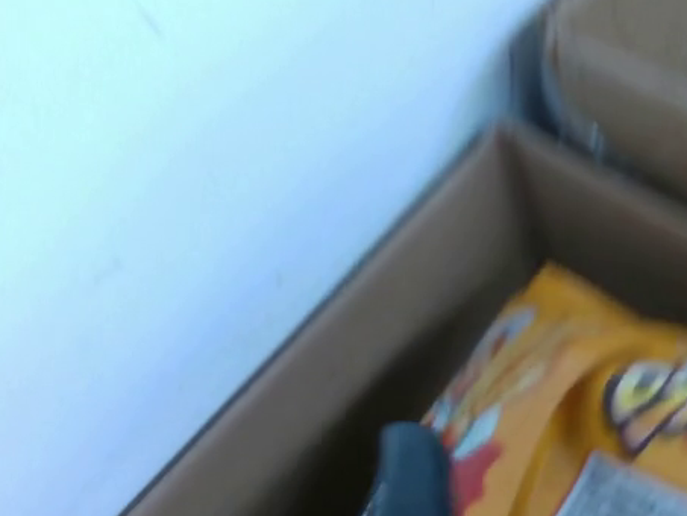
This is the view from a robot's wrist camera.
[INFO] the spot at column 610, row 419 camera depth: 0.208 metres
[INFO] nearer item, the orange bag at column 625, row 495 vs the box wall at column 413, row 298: The orange bag
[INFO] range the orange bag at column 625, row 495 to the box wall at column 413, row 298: 0.175 metres
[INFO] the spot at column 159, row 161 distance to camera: 0.264 metres
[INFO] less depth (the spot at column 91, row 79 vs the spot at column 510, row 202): The spot at column 91, row 79
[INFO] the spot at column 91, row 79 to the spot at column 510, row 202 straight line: 0.196 metres
